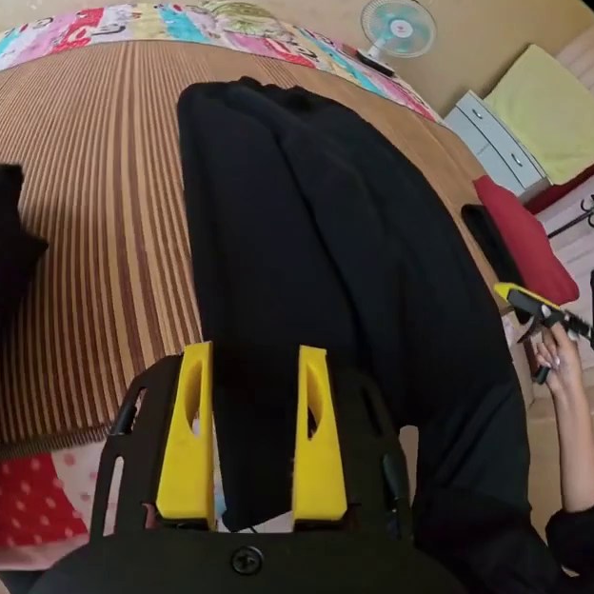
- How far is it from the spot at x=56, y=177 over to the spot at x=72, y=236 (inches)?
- That's roughly 4.9 inches.
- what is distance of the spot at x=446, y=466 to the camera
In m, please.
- 0.475 metres or so.
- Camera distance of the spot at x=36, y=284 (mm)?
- I'd say 202 millimetres.
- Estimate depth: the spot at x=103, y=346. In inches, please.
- Around 8.4 inches.
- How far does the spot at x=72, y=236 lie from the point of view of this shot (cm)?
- About 24.3 centimetres from the camera.
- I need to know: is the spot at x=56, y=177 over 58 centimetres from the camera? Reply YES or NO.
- NO.
